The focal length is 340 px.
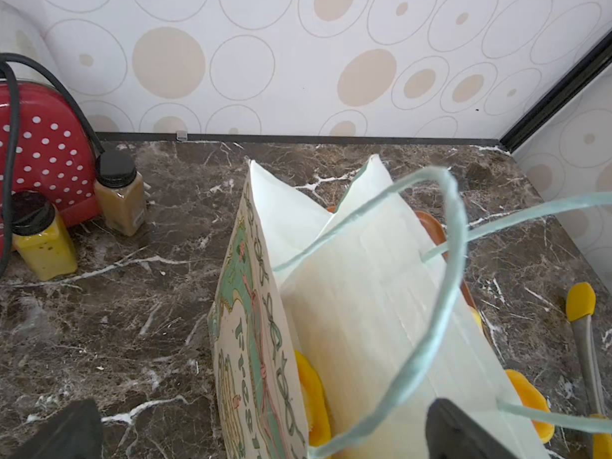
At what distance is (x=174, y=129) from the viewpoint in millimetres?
556

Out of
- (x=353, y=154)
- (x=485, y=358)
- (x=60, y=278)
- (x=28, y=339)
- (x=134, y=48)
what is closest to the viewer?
(x=485, y=358)

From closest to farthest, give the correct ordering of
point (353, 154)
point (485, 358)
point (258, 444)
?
point (485, 358) → point (258, 444) → point (353, 154)

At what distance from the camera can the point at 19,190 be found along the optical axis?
30.5 cm

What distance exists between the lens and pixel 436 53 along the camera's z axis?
610mm

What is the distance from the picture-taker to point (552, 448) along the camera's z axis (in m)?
0.47

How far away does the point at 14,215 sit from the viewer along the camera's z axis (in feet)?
0.92

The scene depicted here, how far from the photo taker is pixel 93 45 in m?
0.41

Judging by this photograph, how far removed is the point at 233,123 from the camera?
23.20 inches

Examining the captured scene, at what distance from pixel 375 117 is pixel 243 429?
59.6 cm

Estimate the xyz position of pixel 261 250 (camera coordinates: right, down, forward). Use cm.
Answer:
(-2.5, 1.1, 17.8)

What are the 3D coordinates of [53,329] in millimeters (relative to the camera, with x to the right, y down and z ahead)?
(-279, 103, 334)

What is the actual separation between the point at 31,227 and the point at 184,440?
0.820ft

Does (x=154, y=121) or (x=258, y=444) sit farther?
(x=154, y=121)

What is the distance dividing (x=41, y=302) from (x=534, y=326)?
0.69 metres

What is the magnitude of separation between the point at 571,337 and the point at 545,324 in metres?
0.04

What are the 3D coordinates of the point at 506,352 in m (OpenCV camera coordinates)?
(0.280, 0.164, 0.526)

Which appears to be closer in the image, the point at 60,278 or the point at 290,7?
the point at 60,278

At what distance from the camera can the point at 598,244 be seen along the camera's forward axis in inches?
29.13

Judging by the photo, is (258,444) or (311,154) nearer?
(258,444)

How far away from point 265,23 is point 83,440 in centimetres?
50.9

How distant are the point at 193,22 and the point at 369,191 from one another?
0.38 meters

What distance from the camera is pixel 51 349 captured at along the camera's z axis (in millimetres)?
324
